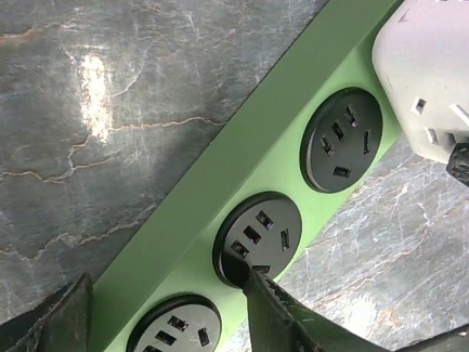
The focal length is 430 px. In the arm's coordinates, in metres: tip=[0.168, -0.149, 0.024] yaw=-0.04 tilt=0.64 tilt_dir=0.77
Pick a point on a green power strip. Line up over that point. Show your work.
Green power strip: at (252, 157)
Going straight down, the gripper lands at: (169, 283)
Gap right in the image ≈ 0.027 m
Gap up in the image ≈ 0.043 m
Image right, in the arm's axes = (cos(yaw), sin(yaw)) = (cos(-0.04), sin(-0.04)) = (0.999, -0.040)
Image up, in the arm's axes = (-sin(yaw), cos(yaw)) = (0.040, 0.999)
Move = gap right * image right + gap up * image up = 0.027 * (0.999, -0.040) + 0.043 * (0.040, 0.999) = (0.029, 0.042) m
Goal = tip + move = (0.168, -0.149) + (0.029, 0.042) = (0.197, -0.107) m
Distance to move = sqrt(0.029^2 + 0.042^2) = 0.051 m
Lined up to begin with (within 0.02 m)? 0.051 >= 0.02, so no
